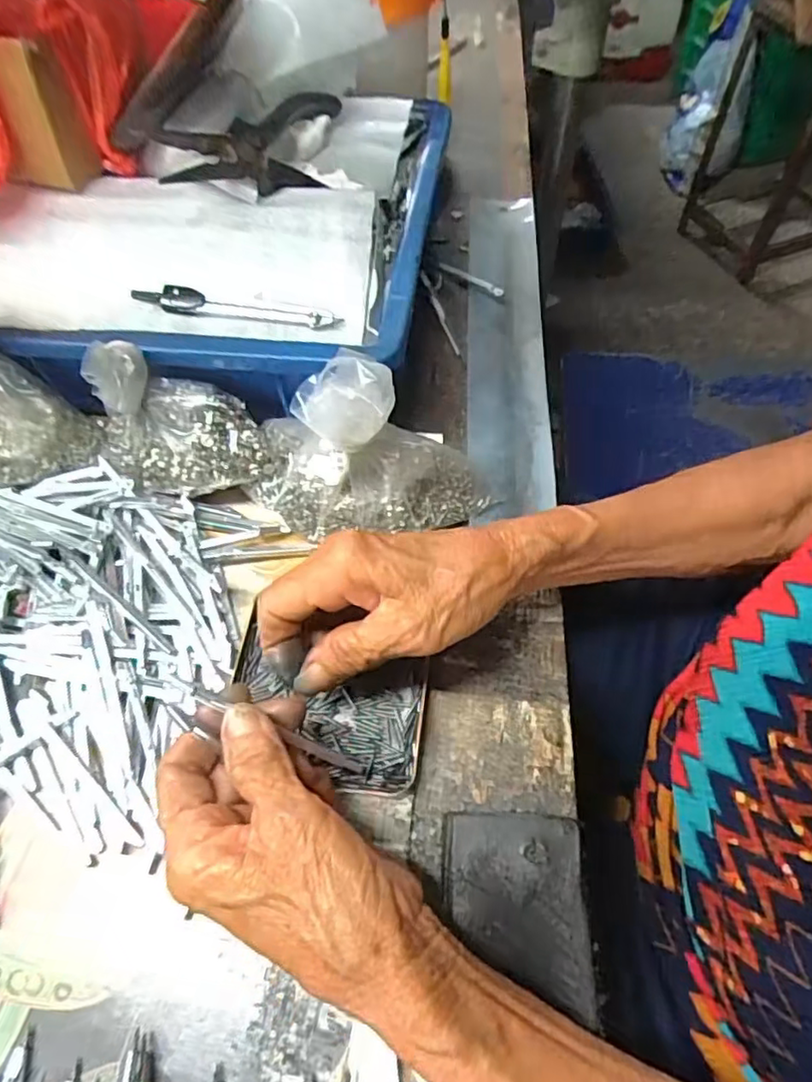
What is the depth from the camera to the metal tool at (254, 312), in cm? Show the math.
Edges: (131, 291), (332, 326)
Physical span parallel to the image plane ≈ 11.5 cm
Span in pixels = √((332 - 131)² + (326 - 291)²) = 204 px
Focal length ≈ 620 px
Depth = focal length × physical span / span in pixels = 620 × 11.5 / 204 = 35.0 cm
